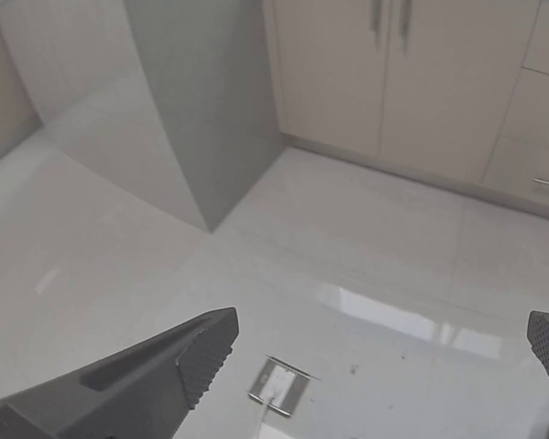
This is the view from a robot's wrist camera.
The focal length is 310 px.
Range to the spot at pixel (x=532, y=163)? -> It's roughly 71.4cm from the lens.
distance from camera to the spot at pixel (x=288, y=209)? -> About 112.0cm from the camera.
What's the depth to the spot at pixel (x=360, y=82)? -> Somewhere near 86.3cm.
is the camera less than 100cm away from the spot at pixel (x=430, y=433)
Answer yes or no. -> Yes
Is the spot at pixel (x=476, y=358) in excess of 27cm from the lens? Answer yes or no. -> Yes
